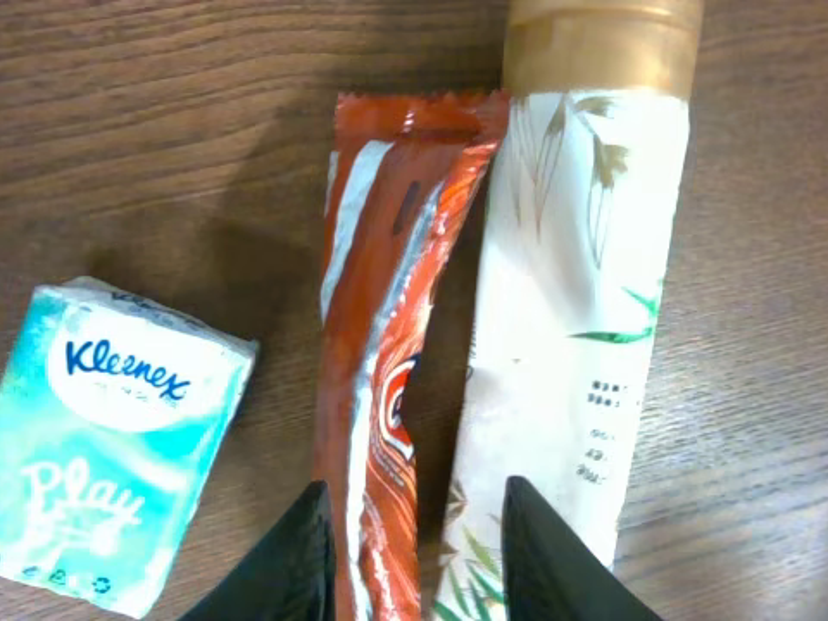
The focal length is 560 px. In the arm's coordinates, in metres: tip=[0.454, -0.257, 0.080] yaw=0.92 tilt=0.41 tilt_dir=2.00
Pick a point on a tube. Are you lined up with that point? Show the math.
Tube: at (599, 52)
Where the gripper would land: (384, 438)
Error right in the image ≈ 0.048 m
Error up in the image ≈ 0.089 m
Image right, in the arm's axes = (cos(yaw), sin(yaw)) = (cos(0.92), sin(0.92)) = (0.606, 0.796)
Image up, in the arm's axes = (-sin(yaw), cos(yaw)) = (-0.796, 0.606)
Move = error right * image right + error up * image up = 0.048 * (0.606, 0.796) + 0.089 * (-0.796, 0.606) = (-0.042, 0.092) m
Target = tip + move = (0.454, -0.257) + (-0.042, 0.092) = (0.412, -0.165) m
Distance to move = sqrt((-0.042)^2 + 0.092^2) = 0.101 m
Lined up (within 0.02 m)? 0.101 >= 0.02, so no
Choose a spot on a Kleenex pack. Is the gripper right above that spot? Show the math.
Kleenex pack: at (119, 394)
Where the gripper would land: (384, 438)
Error right in the image ≈ -0.063 m
Error up in the image ≈ 0.009 m
Image right, in the arm's axes = (cos(yaw), sin(yaw)) = (cos(0.92), sin(0.92)) = (0.606, 0.796)
Image up, in the arm's axes = (-sin(yaw), cos(yaw)) = (-0.796, 0.606)
Move = error right * image right + error up * image up = -0.063 * (0.606, 0.796) + 0.009 * (-0.796, 0.606) = (-0.045, -0.045) m
Target = tip + move = (0.454, -0.257) + (-0.045, -0.045) = (0.409, -0.302) m
Distance to move = sqrt((-0.045)^2 + (-0.045)^2) = 0.064 m
Lined up (within 0.02 m)? 0.064 >= 0.02, so no
